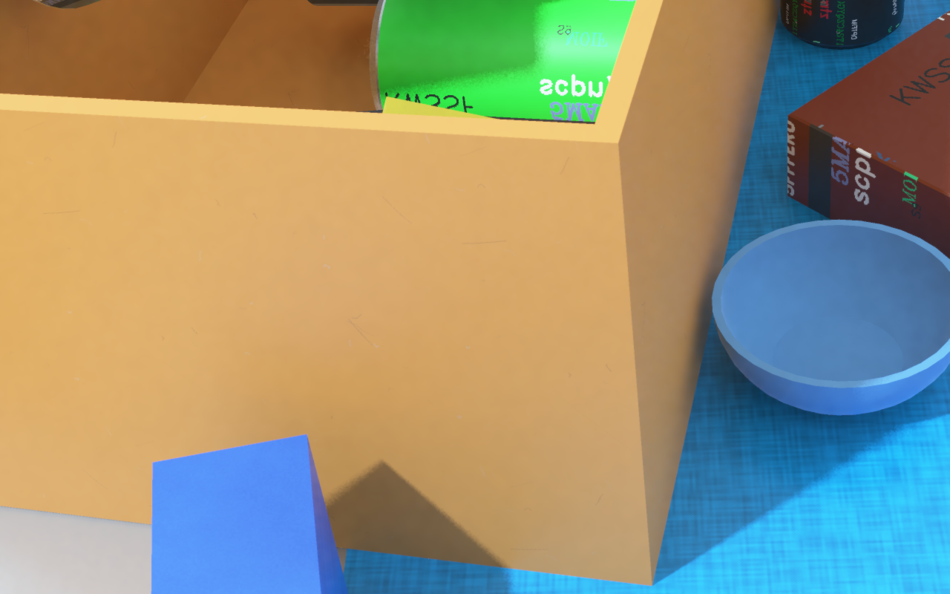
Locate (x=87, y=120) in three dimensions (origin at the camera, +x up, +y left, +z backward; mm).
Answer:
(47, 104, -456)

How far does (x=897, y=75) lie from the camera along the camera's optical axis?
2.123 feet

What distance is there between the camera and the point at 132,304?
1.642 feet

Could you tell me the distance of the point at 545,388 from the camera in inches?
18.92

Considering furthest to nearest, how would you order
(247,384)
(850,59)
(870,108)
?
(850,59)
(870,108)
(247,384)

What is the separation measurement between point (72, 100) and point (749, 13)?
0.298 m

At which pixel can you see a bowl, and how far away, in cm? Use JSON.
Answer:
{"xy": [836, 315], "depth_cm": 60.3}

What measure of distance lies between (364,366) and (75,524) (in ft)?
0.475

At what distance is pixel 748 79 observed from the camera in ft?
2.200

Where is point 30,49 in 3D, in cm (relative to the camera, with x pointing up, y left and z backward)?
(9.2, 16.5, -63.0)

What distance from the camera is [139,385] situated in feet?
1.722

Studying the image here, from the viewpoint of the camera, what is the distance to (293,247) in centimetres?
46.8

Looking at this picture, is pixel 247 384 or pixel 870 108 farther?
pixel 870 108

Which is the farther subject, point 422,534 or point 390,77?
point 390,77

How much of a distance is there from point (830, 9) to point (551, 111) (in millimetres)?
141

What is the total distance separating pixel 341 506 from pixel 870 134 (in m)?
0.240

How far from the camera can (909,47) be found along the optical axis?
660 mm

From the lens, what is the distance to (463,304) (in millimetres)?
466
